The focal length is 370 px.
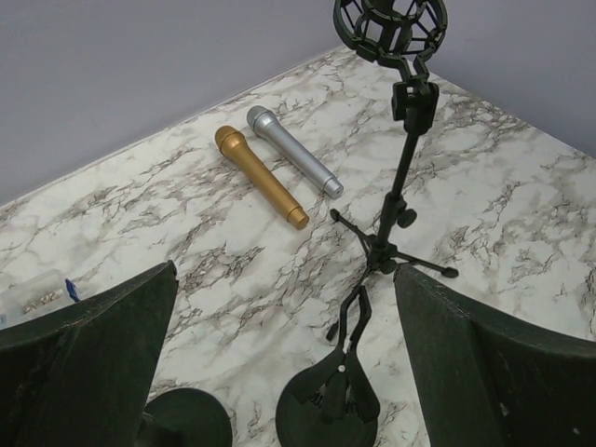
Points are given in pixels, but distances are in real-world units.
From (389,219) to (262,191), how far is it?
0.797 ft

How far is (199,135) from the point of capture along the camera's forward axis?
674 millimetres

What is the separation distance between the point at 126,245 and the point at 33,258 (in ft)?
0.432

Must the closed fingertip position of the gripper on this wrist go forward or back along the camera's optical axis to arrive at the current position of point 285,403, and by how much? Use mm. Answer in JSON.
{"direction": "forward", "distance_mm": 246}

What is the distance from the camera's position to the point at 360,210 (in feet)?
1.860

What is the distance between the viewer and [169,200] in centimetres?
58.2

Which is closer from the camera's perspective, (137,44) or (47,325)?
(47,325)

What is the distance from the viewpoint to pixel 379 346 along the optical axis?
44.3 centimetres

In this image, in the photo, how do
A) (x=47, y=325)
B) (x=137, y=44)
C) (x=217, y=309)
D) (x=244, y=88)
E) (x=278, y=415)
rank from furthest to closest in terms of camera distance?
(x=244, y=88) > (x=137, y=44) > (x=217, y=309) > (x=278, y=415) > (x=47, y=325)

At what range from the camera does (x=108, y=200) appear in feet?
1.911

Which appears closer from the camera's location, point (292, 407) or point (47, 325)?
point (47, 325)

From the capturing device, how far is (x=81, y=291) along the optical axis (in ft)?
1.599

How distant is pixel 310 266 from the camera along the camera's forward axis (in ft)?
1.671

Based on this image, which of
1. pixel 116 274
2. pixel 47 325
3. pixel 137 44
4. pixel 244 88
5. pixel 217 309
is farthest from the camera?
pixel 244 88

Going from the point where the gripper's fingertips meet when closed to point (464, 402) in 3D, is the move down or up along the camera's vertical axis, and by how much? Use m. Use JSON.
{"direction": "down", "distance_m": 0.024}

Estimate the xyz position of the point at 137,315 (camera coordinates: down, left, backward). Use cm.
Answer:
(2.8, 5.2, -11.5)

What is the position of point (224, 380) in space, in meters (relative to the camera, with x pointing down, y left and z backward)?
(0.177, 0.088, -0.421)

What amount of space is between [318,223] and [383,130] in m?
0.248

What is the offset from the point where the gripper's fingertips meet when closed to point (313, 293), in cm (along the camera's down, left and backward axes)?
(6.9, -2.3, -33.6)

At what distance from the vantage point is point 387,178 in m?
0.607

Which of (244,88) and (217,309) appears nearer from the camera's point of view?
(217,309)

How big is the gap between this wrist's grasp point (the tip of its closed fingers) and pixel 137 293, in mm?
57

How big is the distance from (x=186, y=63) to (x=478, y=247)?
22.59 inches

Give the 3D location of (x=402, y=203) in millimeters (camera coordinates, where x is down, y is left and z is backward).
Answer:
(-25, -104, -371)

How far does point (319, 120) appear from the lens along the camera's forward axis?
69.8 cm

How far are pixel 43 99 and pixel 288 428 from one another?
1.848 ft
